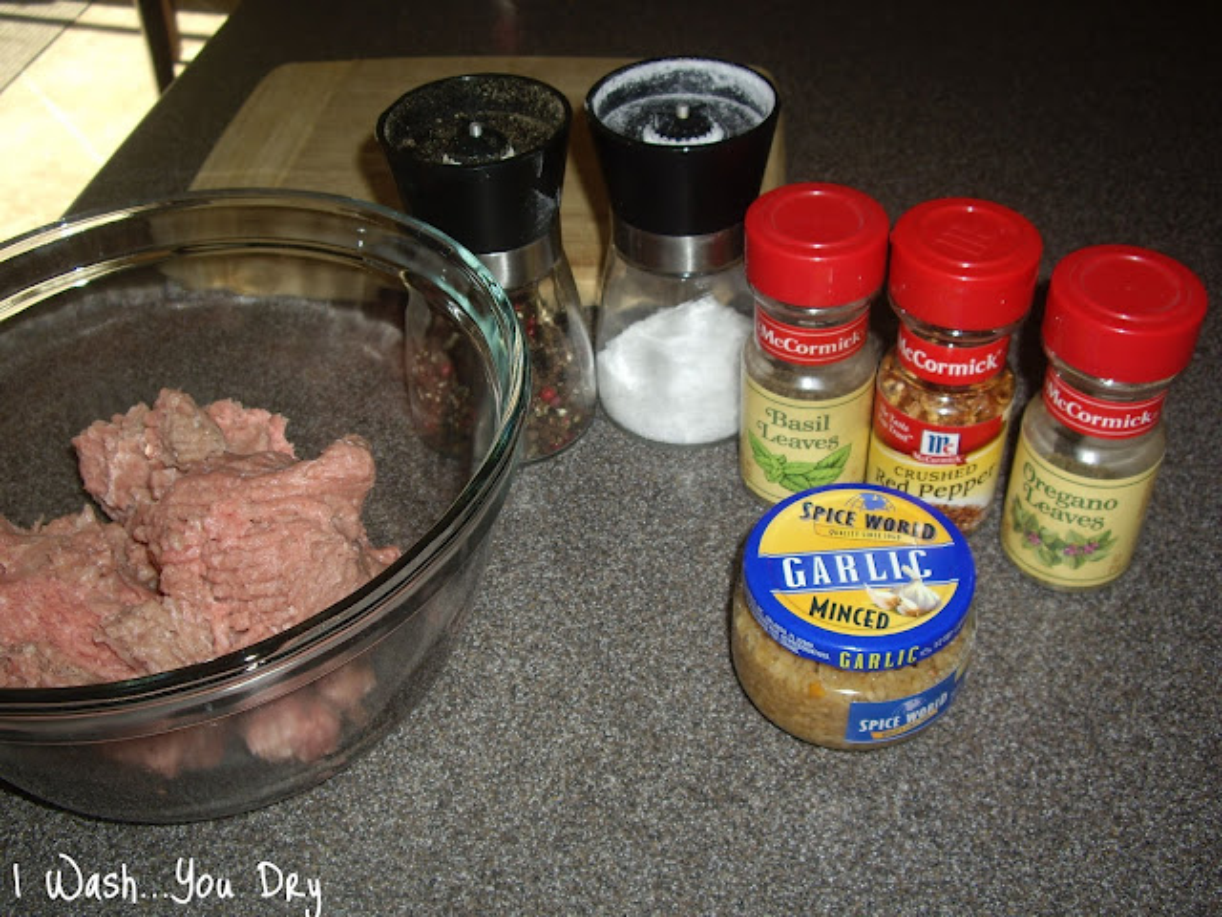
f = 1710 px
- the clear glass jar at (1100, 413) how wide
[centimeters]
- roughly 4.0 centimeters
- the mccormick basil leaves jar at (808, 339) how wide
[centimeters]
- roughly 3.8 centimeters
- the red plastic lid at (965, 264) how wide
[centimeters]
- roughly 4.2 centimeters
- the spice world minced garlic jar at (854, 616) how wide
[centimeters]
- roughly 7.6 centimeters
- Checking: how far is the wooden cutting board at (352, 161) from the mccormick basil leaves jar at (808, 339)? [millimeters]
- They're about 263 millimeters apart.
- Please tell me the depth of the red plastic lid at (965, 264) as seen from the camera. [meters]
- It's roughly 0.494 meters from the lens.
